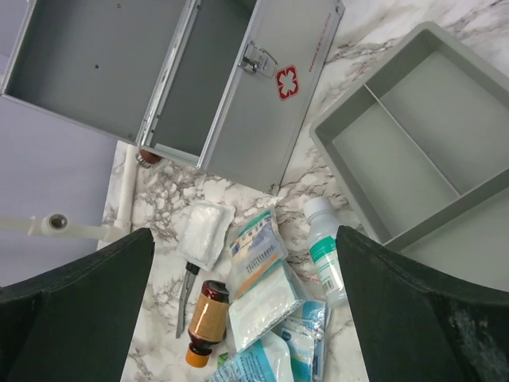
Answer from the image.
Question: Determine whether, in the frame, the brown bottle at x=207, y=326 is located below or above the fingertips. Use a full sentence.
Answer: The brown bottle at x=207, y=326 appears below the fingertips in the frame.

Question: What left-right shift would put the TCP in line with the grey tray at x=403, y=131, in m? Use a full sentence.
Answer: I need to move sideways to line up with the grey tray at x=403, y=131, and the move is 0.133 metres to the right.

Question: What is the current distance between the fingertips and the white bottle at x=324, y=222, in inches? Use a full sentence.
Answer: The white bottle at x=324, y=222 is located 6.1 inches from the end effector's fingertips.

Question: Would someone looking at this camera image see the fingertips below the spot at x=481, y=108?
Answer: Yes.

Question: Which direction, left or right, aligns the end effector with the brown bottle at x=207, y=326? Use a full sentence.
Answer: Relative to my fingers, the brown bottle at x=207, y=326 is on my left.

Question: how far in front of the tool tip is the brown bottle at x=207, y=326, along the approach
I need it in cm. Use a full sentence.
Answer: The along-axis distance from the fingertips to the brown bottle at x=207, y=326 works out to 3.5 centimetres.

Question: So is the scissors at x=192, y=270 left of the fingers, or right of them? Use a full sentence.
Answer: The scissors at x=192, y=270 lies to the gripper's left.

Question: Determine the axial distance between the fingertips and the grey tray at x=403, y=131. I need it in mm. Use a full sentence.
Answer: The approach-axis offset between the TCP and the grey tray at x=403, y=131 is 129 millimetres.

